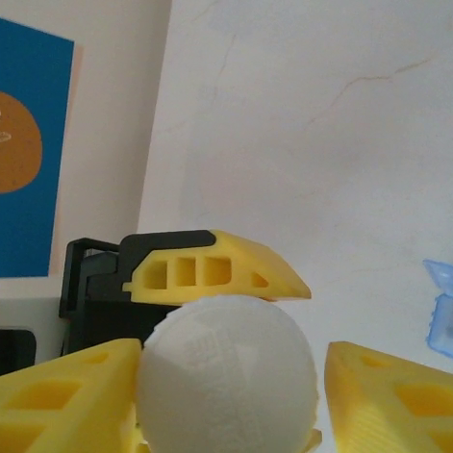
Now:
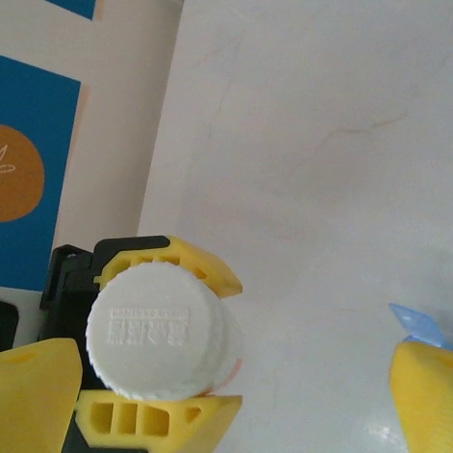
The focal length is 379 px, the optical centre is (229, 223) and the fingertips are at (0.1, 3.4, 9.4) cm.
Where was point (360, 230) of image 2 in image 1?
[385, 185]
